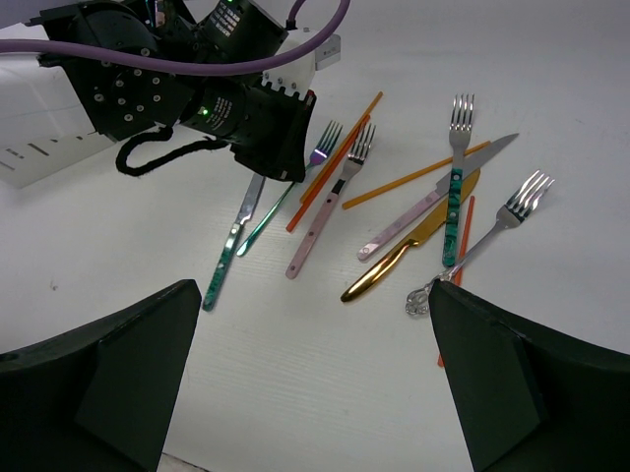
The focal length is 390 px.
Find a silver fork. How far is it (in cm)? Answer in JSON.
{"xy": [522, 204], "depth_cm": 40.6}
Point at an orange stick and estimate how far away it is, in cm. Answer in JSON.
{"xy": [471, 204], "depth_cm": 42.1}
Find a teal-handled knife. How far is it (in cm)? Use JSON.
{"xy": [250, 201], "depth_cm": 50.2}
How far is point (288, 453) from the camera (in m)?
0.38
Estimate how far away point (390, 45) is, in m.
0.54
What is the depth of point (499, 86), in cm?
47.0
